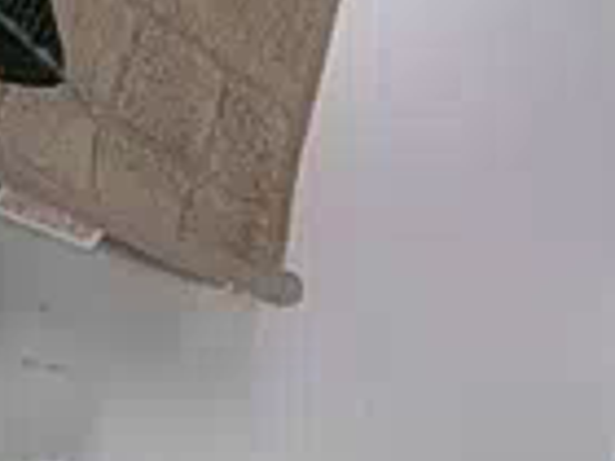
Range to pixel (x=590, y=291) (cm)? 41
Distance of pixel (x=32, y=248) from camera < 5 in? No.
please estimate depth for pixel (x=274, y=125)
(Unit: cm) 29
